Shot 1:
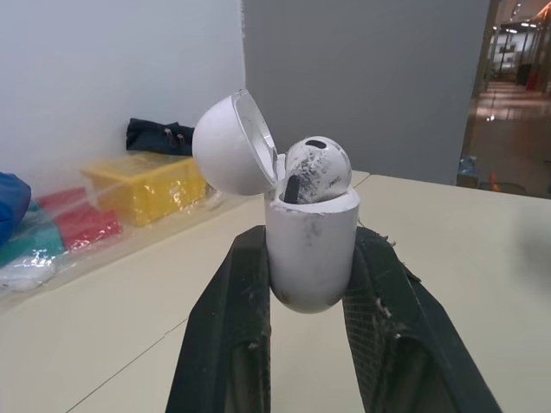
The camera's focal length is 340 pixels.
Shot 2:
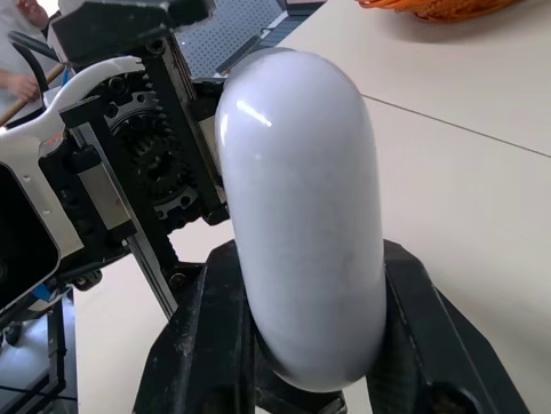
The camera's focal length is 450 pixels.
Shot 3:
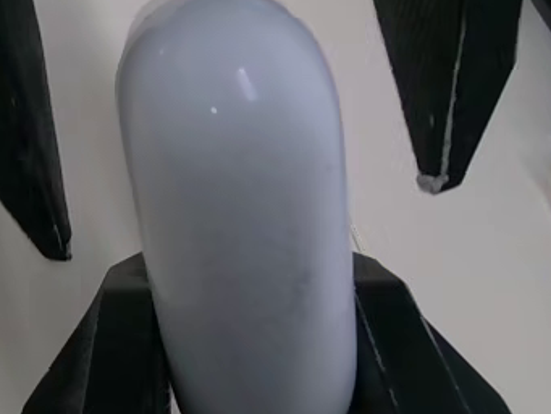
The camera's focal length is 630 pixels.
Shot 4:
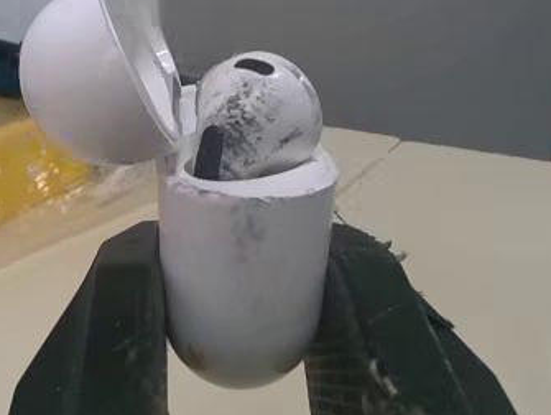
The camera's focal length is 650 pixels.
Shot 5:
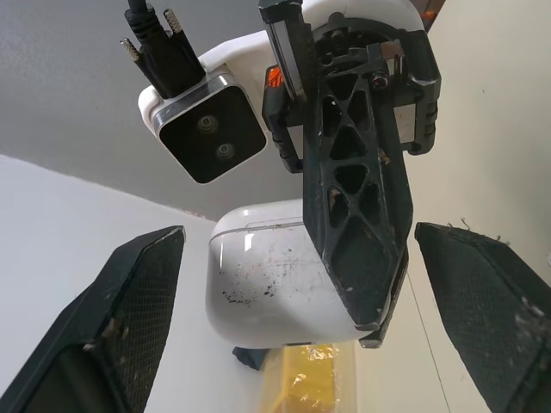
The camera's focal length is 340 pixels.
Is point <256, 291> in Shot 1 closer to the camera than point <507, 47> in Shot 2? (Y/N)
Y

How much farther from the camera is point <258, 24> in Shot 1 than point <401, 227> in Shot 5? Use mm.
758

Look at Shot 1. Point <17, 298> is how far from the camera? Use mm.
343

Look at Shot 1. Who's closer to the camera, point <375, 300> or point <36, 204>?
point <375, 300>

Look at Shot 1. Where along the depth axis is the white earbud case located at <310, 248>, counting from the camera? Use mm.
69

